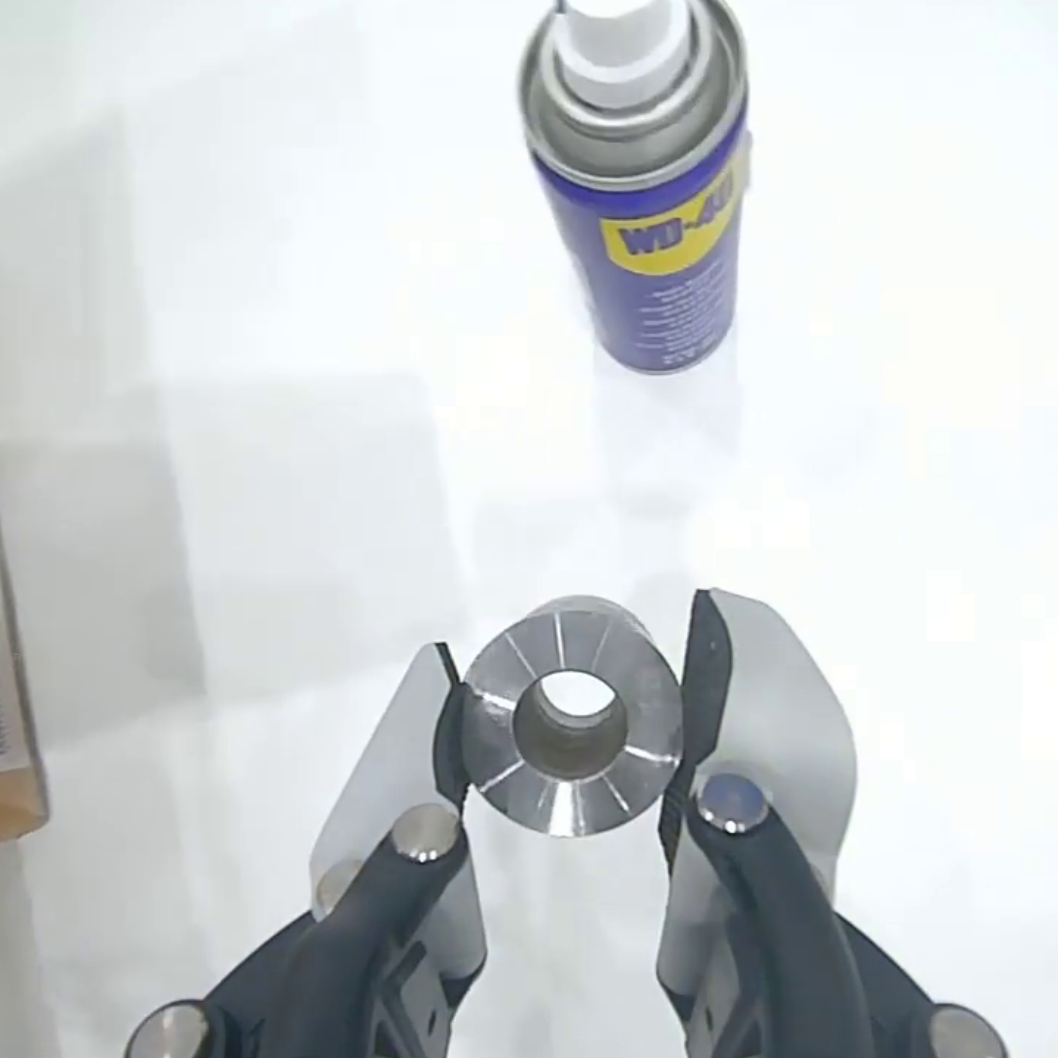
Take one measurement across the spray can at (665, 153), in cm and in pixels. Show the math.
Actual span ≈ 4.3 cm
Edge pixels: (530, 153), (749, 153)
Span in pixels = 749 − 530 = 219 px
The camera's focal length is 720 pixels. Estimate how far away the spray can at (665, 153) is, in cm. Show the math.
Depth = focal length × actual span / span in pixels = 720 × 4.3 / 219 = 14.1 cm
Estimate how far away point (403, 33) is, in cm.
24.0
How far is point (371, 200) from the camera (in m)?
0.240
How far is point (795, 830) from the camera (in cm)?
9.2
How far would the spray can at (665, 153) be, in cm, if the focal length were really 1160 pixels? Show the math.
Depth = focal length × actual span / span in pixels = 1160 × 4.3 / 219 = 22.8 cm
